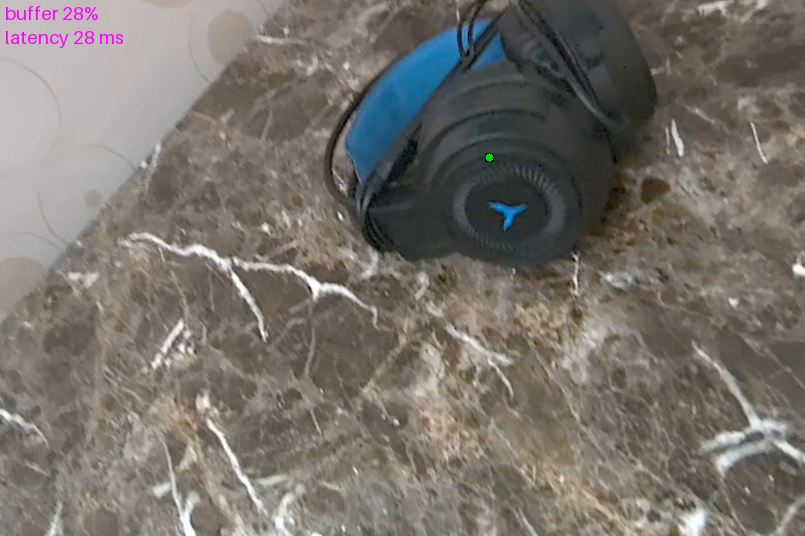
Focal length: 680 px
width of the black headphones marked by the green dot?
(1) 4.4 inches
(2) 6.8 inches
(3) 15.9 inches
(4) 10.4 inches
2
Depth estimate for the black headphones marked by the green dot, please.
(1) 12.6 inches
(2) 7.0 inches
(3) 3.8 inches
1
